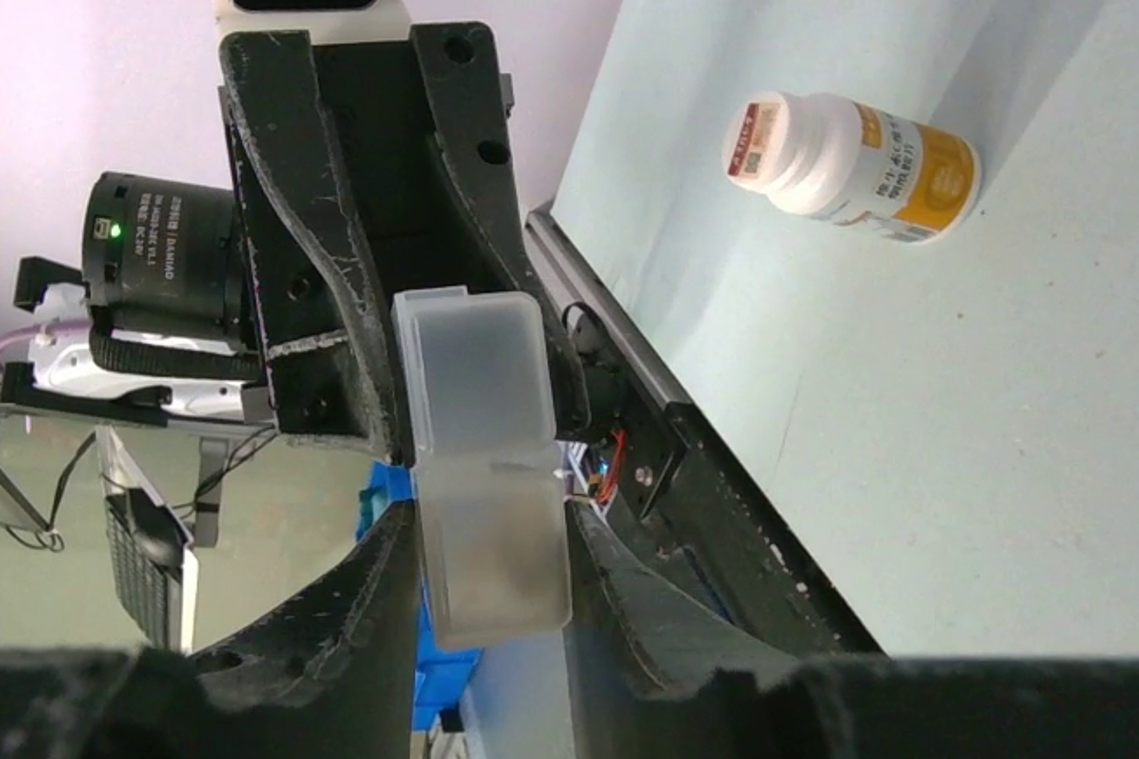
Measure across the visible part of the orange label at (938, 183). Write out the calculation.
Actual size ≈ 3.9 cm
Edge pixels: (927, 227), (951, 134)
Apparent size = sqrt((951 - 927)^2 + (227 - 134)^2) = 96 px
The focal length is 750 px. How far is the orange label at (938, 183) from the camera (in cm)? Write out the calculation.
Depth = focal length * actual size / apparent size = 750 * 3.9 / 96 = 30.5 cm
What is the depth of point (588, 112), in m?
0.715
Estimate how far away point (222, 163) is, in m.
0.718
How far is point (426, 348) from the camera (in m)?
0.116
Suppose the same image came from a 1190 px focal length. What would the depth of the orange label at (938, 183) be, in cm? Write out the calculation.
Depth = focal length * actual size / apparent size = 1190 * 3.9 / 96 = 48.3 cm
